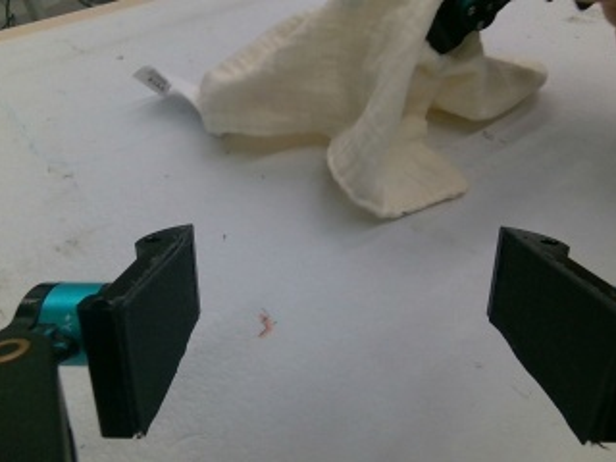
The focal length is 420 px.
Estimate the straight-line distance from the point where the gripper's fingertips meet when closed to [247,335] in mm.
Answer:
79

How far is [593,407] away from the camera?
71 millimetres

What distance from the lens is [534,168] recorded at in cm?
24.8

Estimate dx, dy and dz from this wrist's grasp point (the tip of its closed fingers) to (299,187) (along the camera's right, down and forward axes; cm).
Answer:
(-1.4, -3.2, 12.1)

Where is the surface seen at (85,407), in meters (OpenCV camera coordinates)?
(-0.083, 0.066, 0.154)

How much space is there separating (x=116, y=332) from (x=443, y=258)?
0.166m

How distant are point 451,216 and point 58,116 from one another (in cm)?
25.9

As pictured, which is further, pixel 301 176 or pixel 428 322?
pixel 301 176

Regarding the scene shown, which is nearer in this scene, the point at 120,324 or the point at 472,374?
the point at 120,324

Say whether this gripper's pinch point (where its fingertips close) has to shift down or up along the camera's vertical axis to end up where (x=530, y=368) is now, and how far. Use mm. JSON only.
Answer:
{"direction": "down", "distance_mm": 22}

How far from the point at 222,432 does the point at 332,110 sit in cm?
17.7

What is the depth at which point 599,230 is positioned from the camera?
0.711ft

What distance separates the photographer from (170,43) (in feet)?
1.149

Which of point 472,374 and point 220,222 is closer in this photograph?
point 472,374

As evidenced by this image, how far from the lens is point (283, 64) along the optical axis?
0.234 metres

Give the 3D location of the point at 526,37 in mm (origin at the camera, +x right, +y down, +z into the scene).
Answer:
(192, -170, 367)

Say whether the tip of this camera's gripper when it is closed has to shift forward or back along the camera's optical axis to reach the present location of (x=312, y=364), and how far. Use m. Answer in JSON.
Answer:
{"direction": "forward", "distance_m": 0.053}

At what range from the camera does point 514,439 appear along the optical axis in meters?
0.150

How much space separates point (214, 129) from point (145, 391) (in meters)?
0.206

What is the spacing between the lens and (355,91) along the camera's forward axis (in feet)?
0.771

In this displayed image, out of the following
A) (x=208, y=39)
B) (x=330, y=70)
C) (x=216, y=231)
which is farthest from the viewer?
(x=208, y=39)

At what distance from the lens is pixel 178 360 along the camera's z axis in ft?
0.294

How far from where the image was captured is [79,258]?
0.199 m

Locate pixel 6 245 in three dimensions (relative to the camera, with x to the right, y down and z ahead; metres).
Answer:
(-0.150, 0.007, 0.205)

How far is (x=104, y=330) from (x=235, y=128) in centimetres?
20.3

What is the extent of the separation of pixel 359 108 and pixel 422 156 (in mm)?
49

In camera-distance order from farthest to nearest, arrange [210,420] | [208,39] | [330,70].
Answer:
[208,39] → [330,70] → [210,420]
